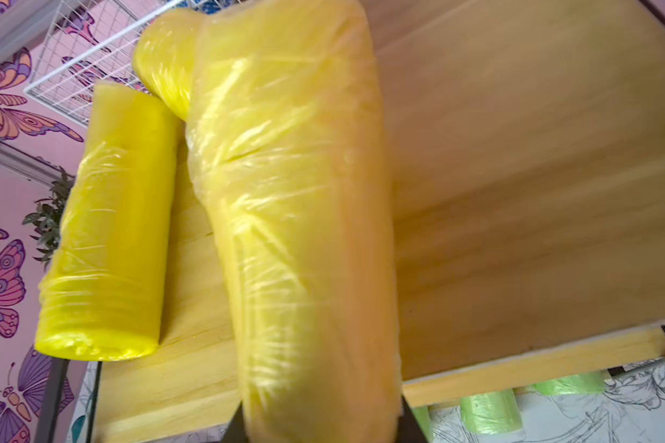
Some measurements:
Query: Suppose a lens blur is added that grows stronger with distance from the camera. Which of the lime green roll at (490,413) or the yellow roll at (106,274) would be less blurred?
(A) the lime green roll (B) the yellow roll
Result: B
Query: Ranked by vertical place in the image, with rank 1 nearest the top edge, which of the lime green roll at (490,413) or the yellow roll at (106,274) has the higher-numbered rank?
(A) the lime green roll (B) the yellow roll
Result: A
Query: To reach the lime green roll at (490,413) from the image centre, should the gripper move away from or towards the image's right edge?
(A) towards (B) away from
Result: A
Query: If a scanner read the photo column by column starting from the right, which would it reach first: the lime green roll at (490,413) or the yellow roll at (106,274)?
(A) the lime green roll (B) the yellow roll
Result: A
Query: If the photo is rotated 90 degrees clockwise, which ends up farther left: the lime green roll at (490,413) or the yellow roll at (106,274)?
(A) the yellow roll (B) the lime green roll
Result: B
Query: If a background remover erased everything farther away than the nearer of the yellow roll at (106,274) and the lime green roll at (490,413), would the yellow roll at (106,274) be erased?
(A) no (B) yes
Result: A
